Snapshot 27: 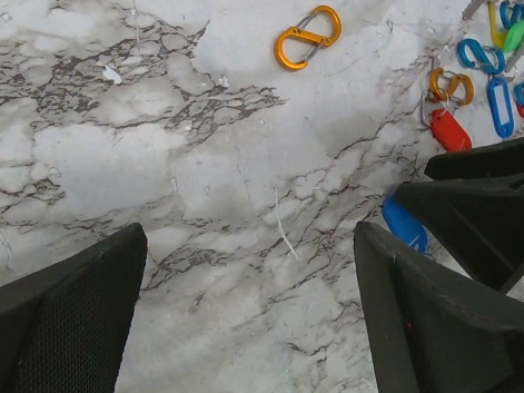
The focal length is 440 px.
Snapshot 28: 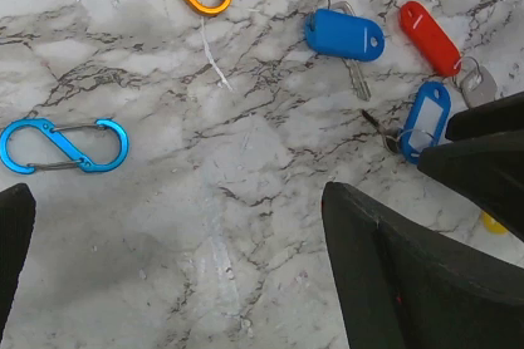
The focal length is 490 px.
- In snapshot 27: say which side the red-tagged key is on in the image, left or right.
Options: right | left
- right
